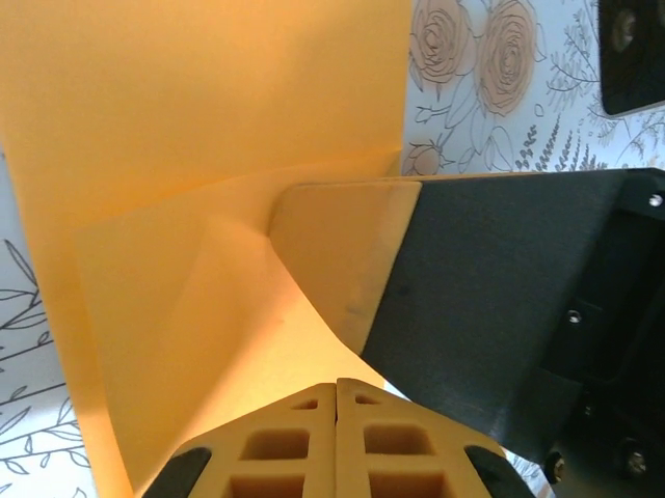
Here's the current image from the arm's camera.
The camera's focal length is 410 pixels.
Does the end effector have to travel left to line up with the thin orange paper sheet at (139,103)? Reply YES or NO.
YES

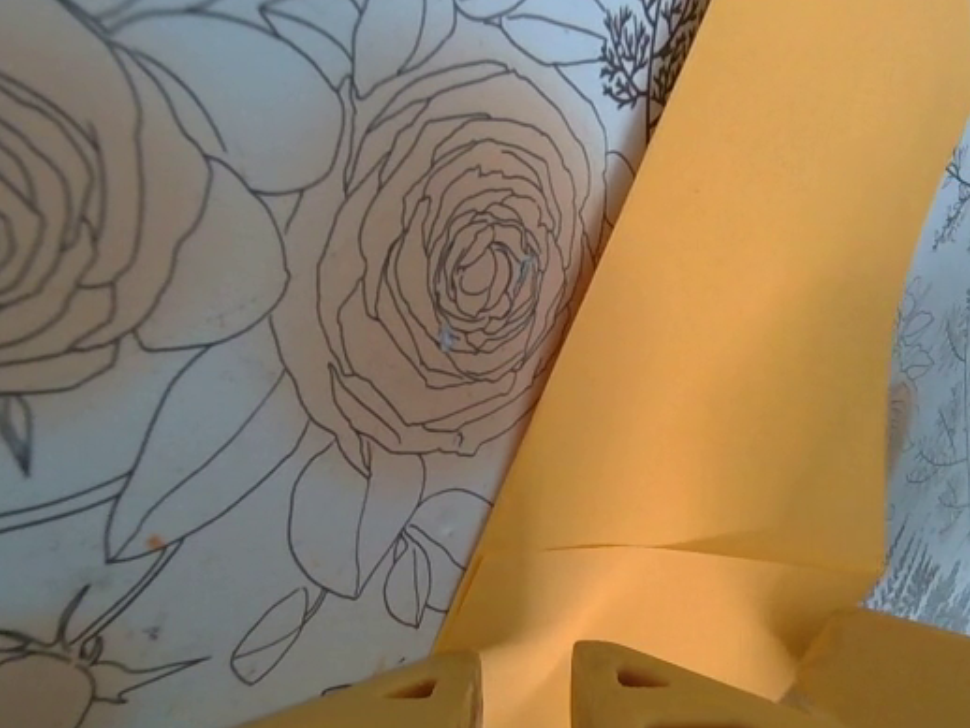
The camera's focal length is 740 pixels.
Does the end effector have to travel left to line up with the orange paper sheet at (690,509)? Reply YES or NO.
NO

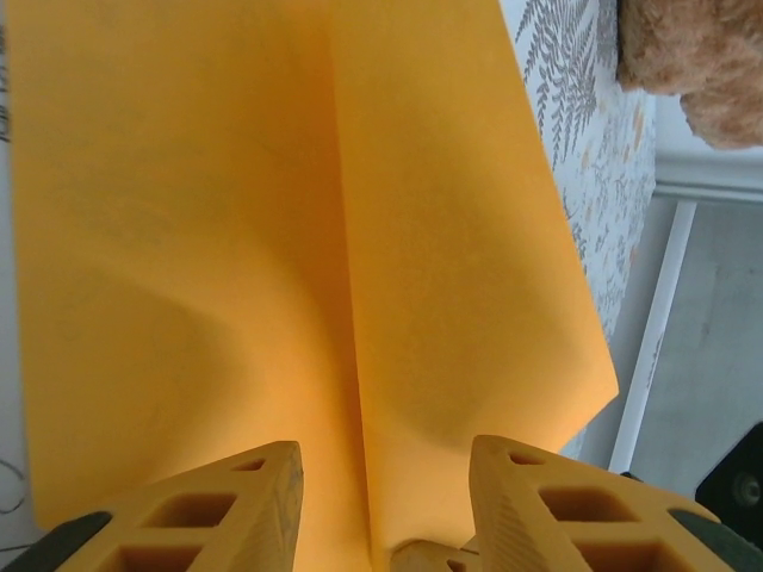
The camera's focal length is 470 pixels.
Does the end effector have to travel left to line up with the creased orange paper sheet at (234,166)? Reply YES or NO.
YES

